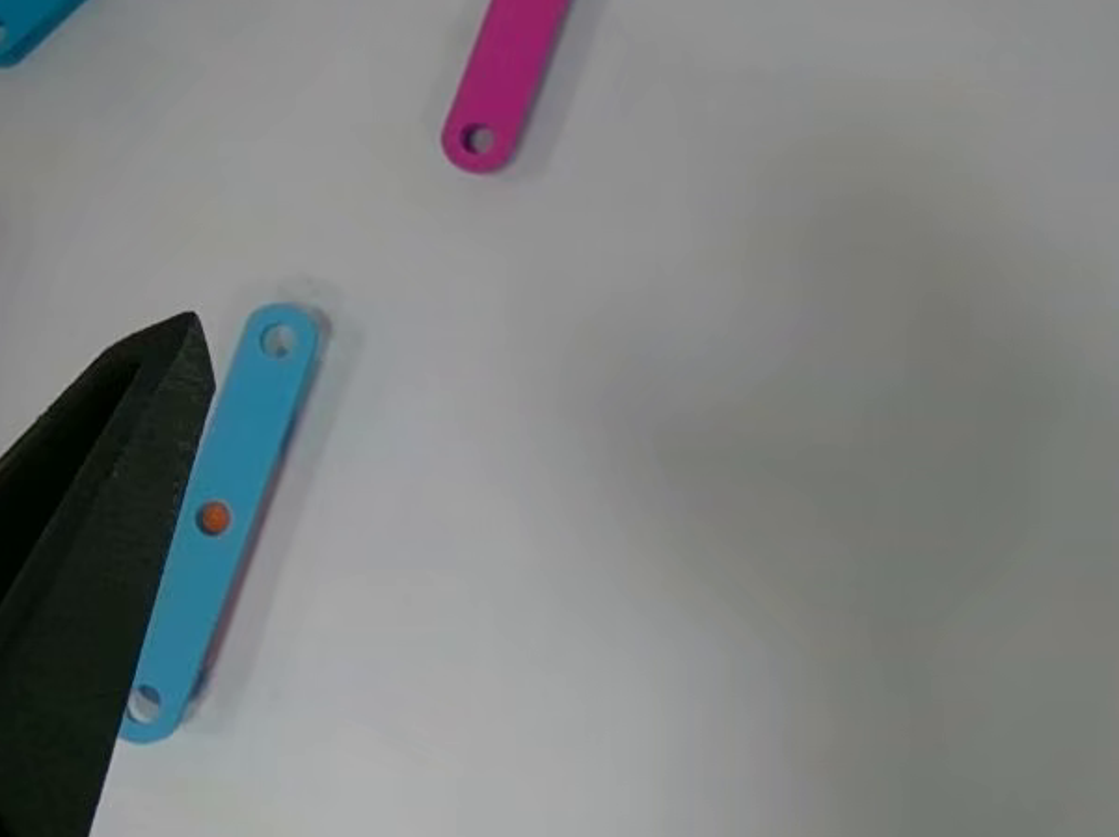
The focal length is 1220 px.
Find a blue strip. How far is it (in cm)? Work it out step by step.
Location: (265, 382)
Opposite edges: (135, 742), (291, 308)
Span in pixels = √((291 − 135)² + (742 − 308)²) = 461 px
Real span ≈ 11.9 cm
Depth = focal length × real span / span in pixels = 1220 × 11.9 / 461 = 31.5 cm
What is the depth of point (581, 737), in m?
0.316
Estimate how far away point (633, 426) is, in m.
0.331
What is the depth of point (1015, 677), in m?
0.316
